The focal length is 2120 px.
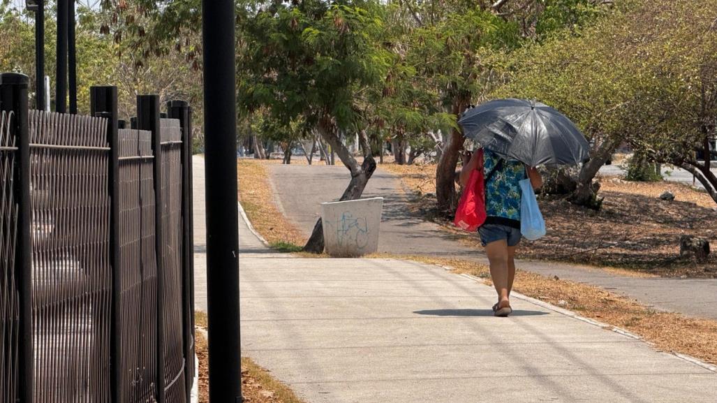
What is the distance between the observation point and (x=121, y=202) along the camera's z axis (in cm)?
960

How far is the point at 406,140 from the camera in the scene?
41031 millimetres

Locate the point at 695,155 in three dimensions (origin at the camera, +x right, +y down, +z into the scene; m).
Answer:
(6.43, -0.88, 40.50)

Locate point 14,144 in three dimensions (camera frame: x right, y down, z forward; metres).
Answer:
(-1.09, -0.18, 6.73)

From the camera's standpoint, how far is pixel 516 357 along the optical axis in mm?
15328

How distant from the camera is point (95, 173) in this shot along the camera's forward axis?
8812 millimetres

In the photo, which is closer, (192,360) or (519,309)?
(192,360)

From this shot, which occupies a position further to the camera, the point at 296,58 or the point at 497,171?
the point at 296,58

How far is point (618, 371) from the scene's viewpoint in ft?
48.0

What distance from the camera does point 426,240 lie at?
50062mm

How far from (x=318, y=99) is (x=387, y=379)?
71.4ft

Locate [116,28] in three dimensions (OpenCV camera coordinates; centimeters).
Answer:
(-483, -346, 4241)

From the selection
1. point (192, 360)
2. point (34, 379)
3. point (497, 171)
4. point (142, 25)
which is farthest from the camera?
point (142, 25)

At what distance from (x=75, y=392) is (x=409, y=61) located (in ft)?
106

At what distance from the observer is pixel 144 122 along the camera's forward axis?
1114cm

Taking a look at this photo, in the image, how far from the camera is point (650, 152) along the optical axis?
1481 inches

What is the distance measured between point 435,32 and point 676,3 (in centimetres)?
477

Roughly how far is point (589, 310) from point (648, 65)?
49.8 ft

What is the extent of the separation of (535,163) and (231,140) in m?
8.68

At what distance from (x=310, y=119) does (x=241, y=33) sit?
6.27 ft

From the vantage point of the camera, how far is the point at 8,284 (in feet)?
21.3

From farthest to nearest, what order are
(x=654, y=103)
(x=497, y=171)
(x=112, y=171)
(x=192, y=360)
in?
(x=654, y=103) → (x=497, y=171) → (x=192, y=360) → (x=112, y=171)

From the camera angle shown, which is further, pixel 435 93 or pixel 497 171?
pixel 435 93
